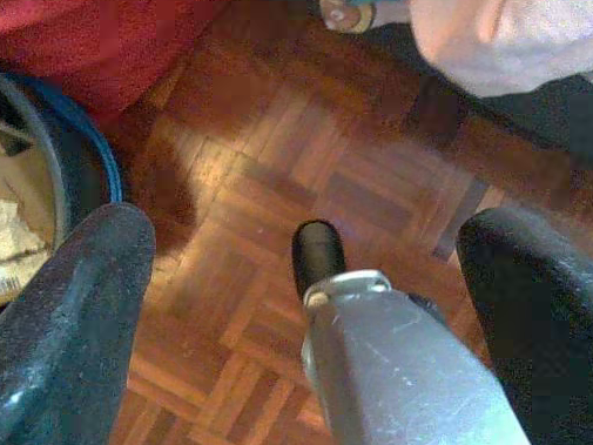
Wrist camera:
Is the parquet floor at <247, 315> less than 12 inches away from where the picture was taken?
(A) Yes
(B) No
B
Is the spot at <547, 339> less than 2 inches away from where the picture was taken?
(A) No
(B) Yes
A
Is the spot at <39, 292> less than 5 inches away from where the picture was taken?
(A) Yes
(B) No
A
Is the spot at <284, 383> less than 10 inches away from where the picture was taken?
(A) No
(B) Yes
A
